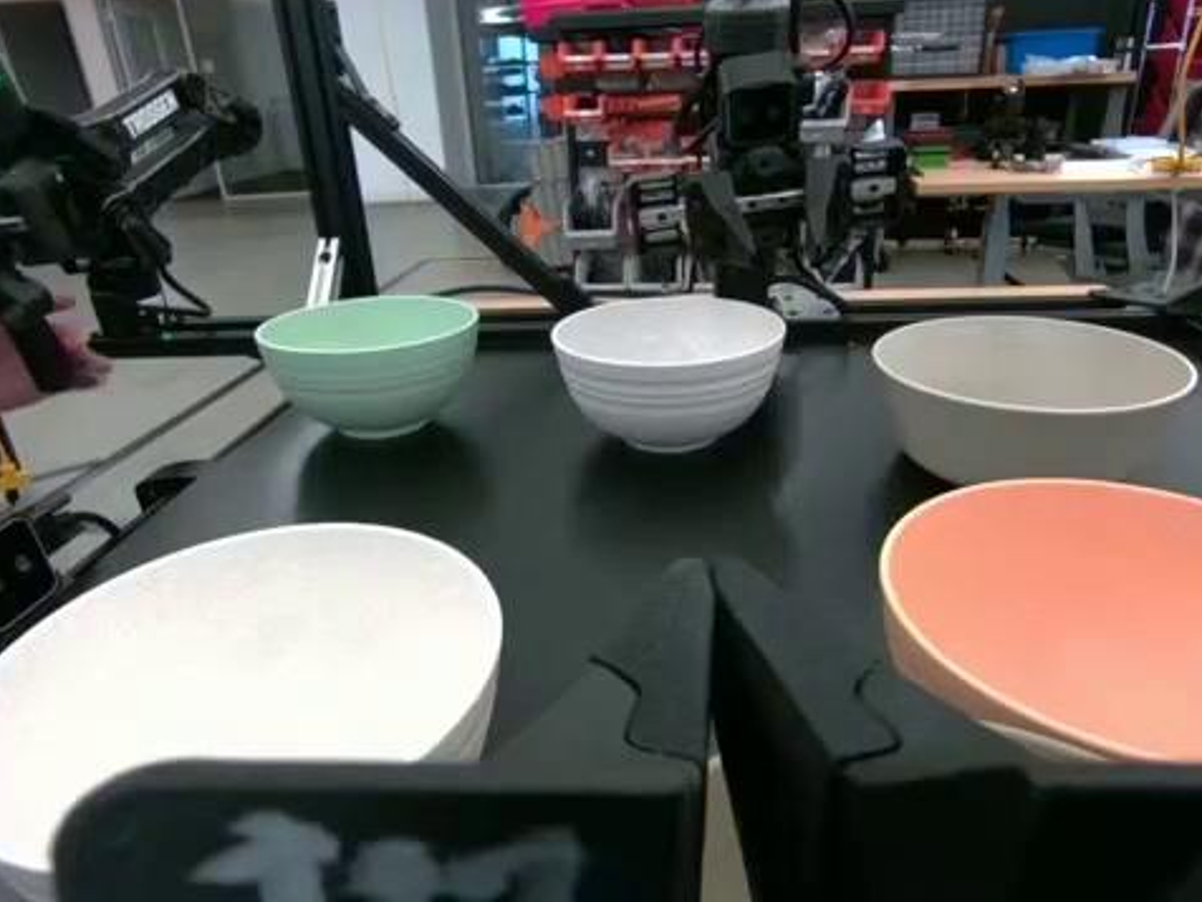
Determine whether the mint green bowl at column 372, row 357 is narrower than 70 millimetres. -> nope
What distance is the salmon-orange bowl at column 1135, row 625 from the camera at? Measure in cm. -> About 29.5 centimetres.
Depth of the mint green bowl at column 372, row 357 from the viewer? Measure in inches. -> About 19.9 inches from the camera.
